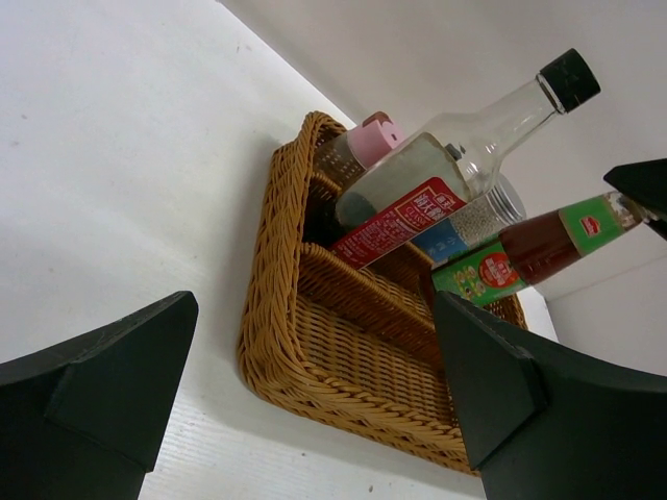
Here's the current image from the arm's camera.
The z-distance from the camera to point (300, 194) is 32 centimetres.
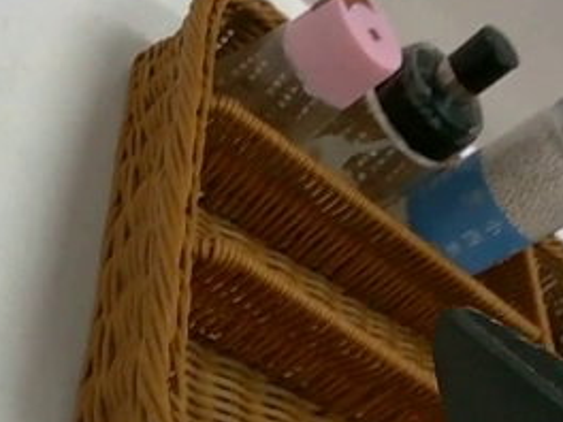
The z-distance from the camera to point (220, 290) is 33 centimetres.
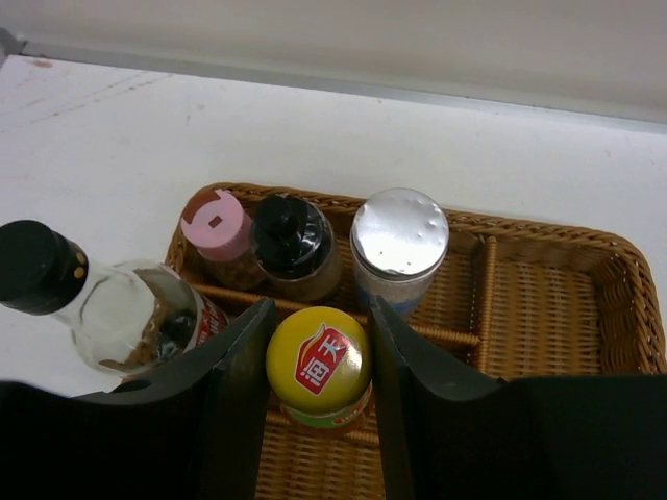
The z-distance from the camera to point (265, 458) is 33 centimetres.
